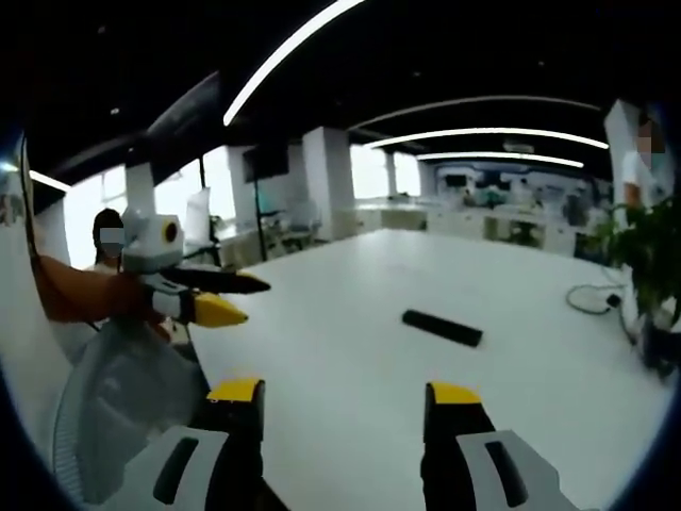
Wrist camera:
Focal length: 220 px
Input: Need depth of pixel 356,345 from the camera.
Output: Approx. 13.6 in.
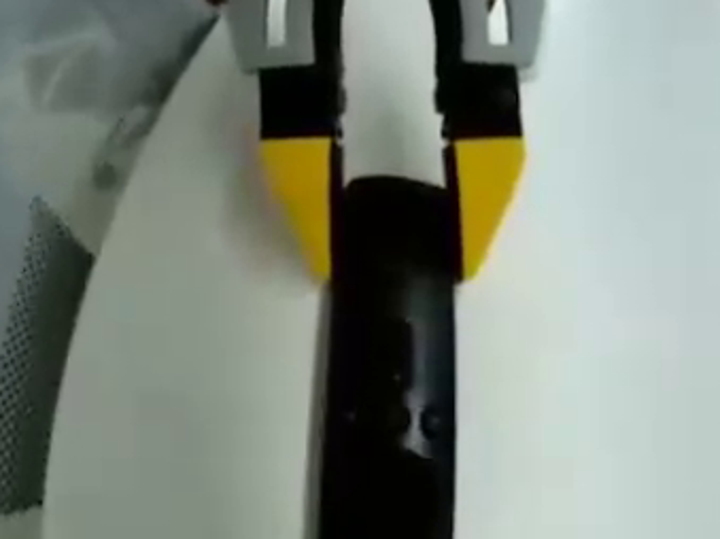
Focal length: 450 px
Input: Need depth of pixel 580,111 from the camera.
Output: Approx. 7.9 in.
